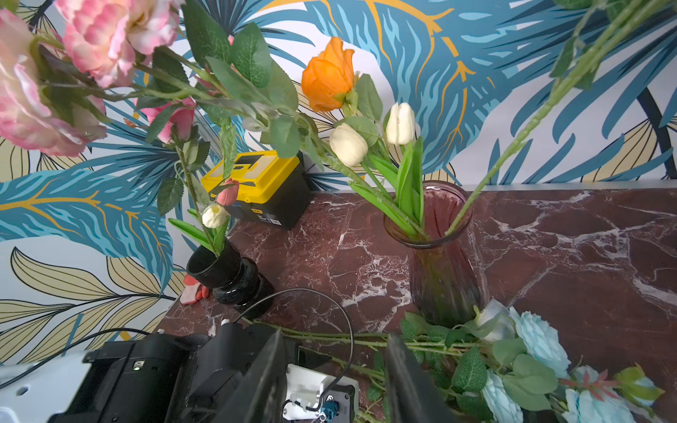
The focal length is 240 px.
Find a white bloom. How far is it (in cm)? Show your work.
Location: (346, 141)
Endpoints: (333, 131), (362, 159)
Apparent size = sqrt((362 - 333)^2 + (159 - 131)^2) = 40 px
Actual size: about 4.3 cm
Distance = focal length * actual size / apparent size = 240 * 4.3 / 40 = 25.8 cm
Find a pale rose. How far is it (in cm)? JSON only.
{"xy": [111, 28], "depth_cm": 13.1}
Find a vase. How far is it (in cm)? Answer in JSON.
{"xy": [443, 281], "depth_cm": 31.6}
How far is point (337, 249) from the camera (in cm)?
59.7
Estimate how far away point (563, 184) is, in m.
0.482
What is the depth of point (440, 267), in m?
0.300
